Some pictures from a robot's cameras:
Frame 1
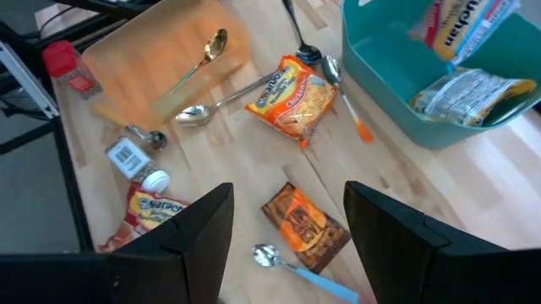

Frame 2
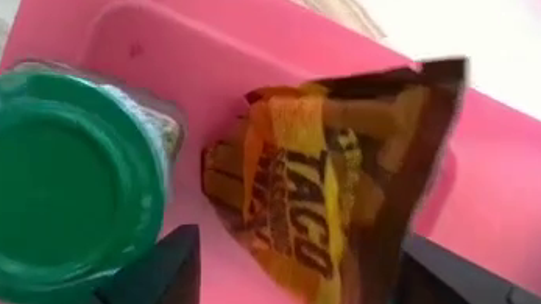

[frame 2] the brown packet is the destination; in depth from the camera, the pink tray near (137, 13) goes closer
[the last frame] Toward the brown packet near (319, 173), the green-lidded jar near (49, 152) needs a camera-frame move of 51 mm right, 4 mm down and 30 mm forward.
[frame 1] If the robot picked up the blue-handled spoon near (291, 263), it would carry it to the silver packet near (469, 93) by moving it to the right in the frame.
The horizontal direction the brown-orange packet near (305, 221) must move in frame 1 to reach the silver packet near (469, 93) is right.
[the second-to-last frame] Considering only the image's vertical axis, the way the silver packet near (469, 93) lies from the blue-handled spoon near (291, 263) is up.
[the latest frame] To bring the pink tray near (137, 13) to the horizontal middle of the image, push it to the right.
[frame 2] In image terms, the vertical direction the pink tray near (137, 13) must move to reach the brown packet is down.
